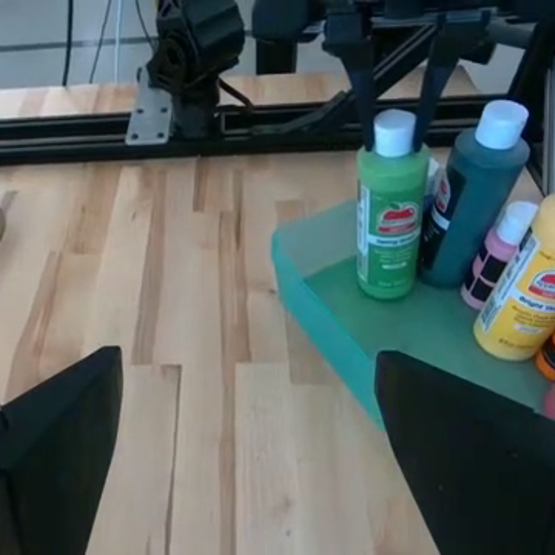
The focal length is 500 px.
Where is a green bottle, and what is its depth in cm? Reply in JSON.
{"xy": [393, 167], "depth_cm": 34.0}
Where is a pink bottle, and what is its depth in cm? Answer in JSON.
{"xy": [500, 247], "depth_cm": 37.0}
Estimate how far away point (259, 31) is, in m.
0.321
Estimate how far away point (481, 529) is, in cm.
7.3
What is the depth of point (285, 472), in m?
0.350
